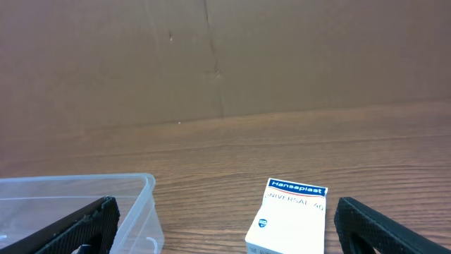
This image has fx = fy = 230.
Q: I want to touch the white Hansaplast box at (290, 216). How should I move, in my own frame? Give it in centimeters.
A: right 7.6 cm, down 13.1 cm and forward 12.2 cm
